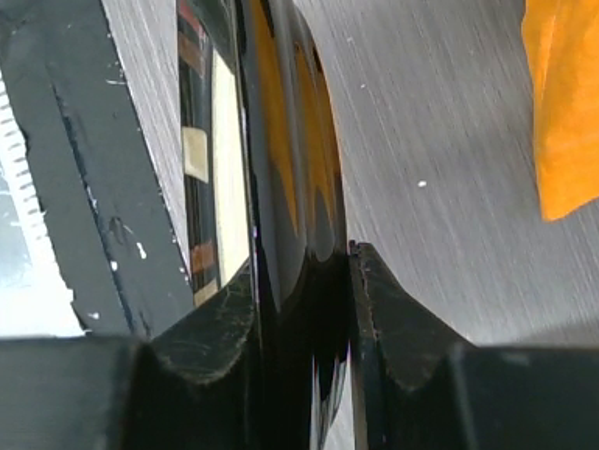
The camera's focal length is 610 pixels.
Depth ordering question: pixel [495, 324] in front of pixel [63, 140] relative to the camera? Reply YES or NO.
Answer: YES
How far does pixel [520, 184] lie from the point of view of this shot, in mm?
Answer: About 403 millimeters
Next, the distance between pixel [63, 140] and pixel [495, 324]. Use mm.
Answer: About 356 millimeters
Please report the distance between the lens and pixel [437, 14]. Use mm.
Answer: About 404 millimeters
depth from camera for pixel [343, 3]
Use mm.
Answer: About 421 millimeters
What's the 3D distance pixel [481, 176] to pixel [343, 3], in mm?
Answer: About 155 millimeters
